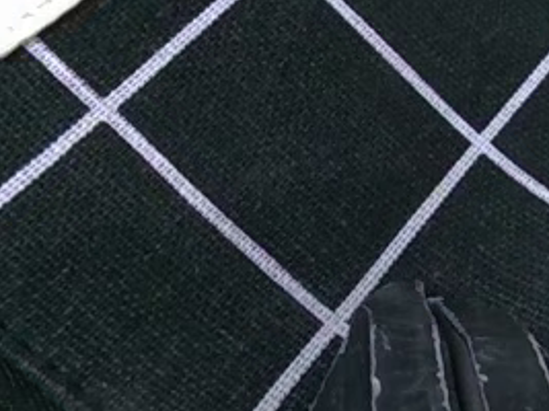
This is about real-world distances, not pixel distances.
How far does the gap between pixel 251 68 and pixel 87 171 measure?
1.06 inches

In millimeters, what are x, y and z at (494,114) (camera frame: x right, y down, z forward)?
(34, -14, 121)

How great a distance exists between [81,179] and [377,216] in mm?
38

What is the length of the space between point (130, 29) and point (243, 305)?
0.04 meters

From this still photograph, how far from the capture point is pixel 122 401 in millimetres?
93

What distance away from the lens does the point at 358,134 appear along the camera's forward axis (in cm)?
11.4

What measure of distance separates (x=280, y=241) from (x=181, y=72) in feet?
0.09

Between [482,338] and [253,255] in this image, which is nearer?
[482,338]

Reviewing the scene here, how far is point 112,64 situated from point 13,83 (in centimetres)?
1.2

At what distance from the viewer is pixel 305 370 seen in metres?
0.10

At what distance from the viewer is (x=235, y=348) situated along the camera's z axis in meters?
0.10

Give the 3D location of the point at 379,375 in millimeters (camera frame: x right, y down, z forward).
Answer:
(9, 15, 71)

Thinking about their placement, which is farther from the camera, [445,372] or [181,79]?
[181,79]

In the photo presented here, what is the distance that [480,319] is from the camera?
0.08 metres

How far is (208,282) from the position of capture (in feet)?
0.33

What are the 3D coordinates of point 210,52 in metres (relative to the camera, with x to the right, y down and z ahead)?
(-0.008, -0.021, 0.114)

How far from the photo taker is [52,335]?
0.10 meters

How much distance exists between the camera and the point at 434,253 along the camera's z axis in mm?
109

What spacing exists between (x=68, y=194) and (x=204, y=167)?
1.7 cm

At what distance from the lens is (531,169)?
0.12m
